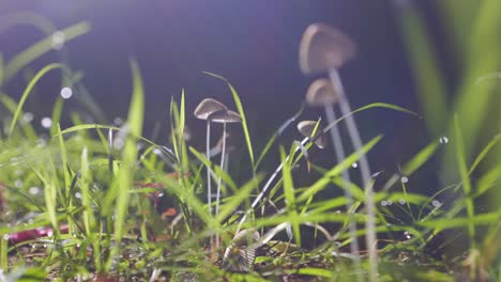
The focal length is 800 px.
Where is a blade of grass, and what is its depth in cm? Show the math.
Location: (465, 178)
Opposite edges: (456, 115), (473, 247)
Size in the image = sqrt((473 - 456)**2 + (247 - 115)**2) = 133 px
Actual size ~ 3.7 cm
Depth = focal length * actual size / size in the image = 800 * 3.7 / 133 = 22.3 cm
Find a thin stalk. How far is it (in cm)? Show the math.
Location: (345, 183)
Opposite edges: (330, 106), (360, 279)
Size in the image = sqrt((360 - 330)**2 + (279 - 106)**2) = 176 px
Actual size ~ 5.2 cm
Depth = focal length * actual size / size in the image = 800 * 5.2 / 176 = 23.6 cm
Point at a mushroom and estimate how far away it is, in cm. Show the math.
Location: (328, 99)
Opposite edges: (319, 80), (358, 251)
Size in the image = sqrt((358 - 319)**2 + (251 - 80)**2) = 175 px
Actual size ~ 5.0 cm
Depth = focal length * actual size / size in the image = 800 * 5.0 / 175 = 22.9 cm
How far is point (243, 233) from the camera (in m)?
0.250
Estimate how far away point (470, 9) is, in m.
0.200
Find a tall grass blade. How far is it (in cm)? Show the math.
Location: (130, 155)
Opposite edges: (108, 264), (134, 61)
Size in the image = sqrt((134 - 108)**2 + (264 - 61)**2) = 205 px
Actual size ~ 5.9 cm
Depth = focal length * actual size / size in the image = 800 * 5.9 / 205 = 23.0 cm
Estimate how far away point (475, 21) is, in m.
0.198
